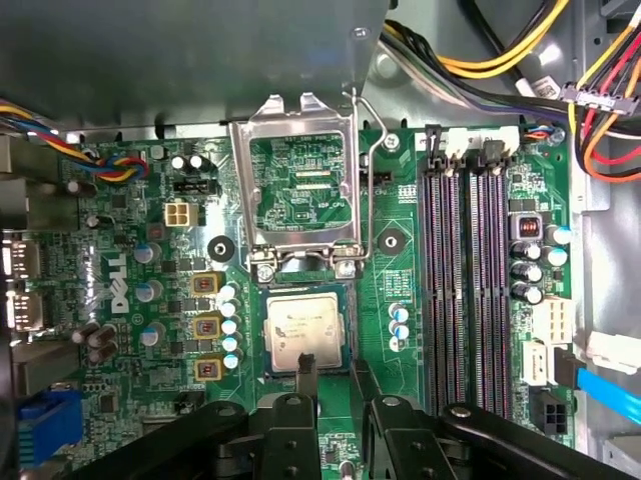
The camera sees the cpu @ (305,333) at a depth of 17.0 centimetres.
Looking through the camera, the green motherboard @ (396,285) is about 17.6 centimetres away.
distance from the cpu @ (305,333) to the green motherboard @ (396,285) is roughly 4.5 centimetres
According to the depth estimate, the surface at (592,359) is 18.4 centimetres from the camera.
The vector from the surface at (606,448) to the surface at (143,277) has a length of 23.5 centimetres.
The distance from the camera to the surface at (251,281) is 17.6 centimetres.
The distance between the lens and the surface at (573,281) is 18.4 centimetres.
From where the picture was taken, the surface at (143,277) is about 17.7 centimetres away.
